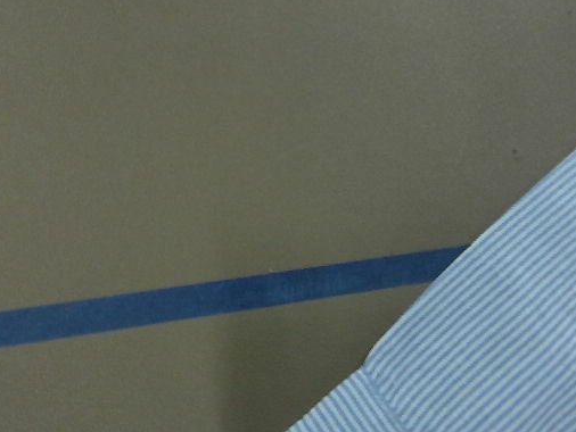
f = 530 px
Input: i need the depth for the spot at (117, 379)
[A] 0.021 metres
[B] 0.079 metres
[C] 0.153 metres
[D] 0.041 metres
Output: [C]
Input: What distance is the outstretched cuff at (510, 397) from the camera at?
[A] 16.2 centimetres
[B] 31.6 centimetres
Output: [A]
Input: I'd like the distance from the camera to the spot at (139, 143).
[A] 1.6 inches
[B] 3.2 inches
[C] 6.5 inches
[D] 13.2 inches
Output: [C]
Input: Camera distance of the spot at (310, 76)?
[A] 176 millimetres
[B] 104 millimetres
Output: [A]
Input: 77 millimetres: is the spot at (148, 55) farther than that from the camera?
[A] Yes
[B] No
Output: [A]
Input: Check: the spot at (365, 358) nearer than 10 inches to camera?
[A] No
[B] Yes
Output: [B]
